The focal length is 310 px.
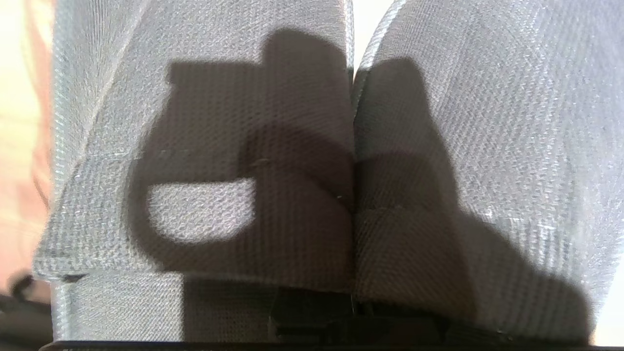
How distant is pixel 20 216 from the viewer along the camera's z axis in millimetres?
554

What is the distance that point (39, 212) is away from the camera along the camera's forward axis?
0.546m

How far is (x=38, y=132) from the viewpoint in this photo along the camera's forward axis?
51.4 centimetres

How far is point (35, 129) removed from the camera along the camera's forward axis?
1.686 ft

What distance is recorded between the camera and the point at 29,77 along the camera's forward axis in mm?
495

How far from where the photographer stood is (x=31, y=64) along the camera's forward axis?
1.606ft
